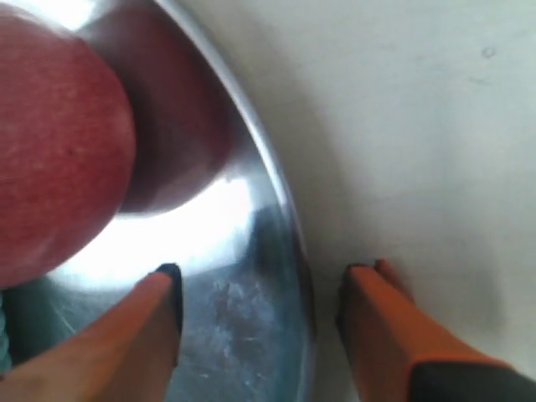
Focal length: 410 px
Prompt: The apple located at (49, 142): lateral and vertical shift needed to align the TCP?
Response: left: 51 mm and up: 46 mm

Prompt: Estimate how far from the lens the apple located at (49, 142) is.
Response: approximately 99 mm

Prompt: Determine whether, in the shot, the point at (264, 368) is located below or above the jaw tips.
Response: below

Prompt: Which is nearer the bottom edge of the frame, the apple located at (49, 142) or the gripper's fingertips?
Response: the gripper's fingertips

